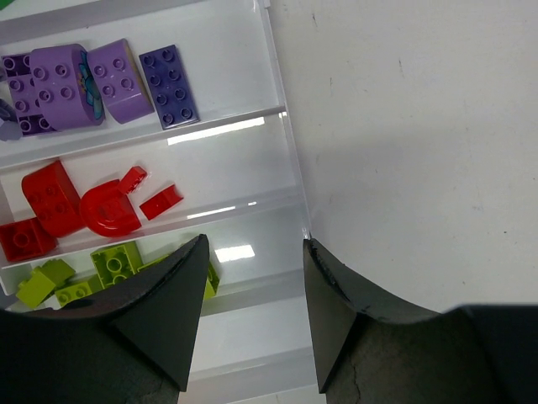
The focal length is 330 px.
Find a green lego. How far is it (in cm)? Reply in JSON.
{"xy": [49, 277], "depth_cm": 28.4}
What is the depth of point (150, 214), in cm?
29.1
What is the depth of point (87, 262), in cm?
30.6
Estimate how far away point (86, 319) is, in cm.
5.5
